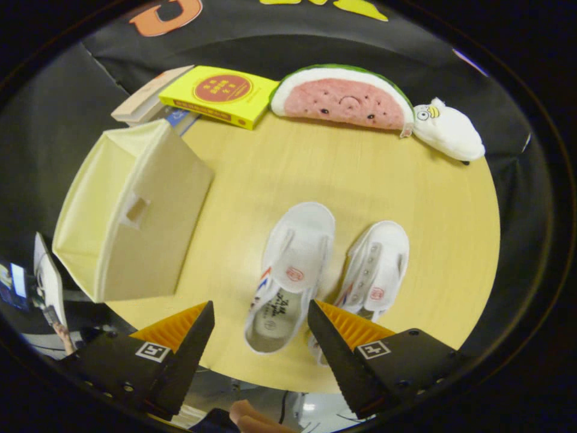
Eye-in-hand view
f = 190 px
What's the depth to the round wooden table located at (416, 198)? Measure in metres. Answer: ~0.297 meters
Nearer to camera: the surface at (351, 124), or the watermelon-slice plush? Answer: the watermelon-slice plush
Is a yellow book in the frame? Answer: yes
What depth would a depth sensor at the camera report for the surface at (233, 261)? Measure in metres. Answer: ~0.280 meters
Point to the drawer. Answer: I don't see the drawer anywhere in the frame.
